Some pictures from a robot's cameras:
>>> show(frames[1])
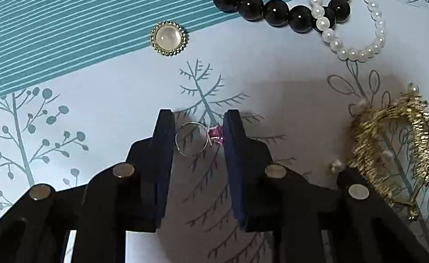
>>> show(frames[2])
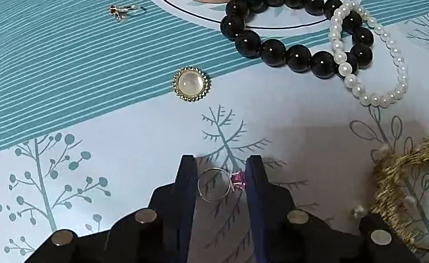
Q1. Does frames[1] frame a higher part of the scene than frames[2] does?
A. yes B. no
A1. B.

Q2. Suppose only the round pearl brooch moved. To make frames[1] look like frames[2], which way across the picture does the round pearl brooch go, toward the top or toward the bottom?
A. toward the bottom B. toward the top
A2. A.

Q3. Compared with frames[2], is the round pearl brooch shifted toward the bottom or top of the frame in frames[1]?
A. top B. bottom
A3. A.

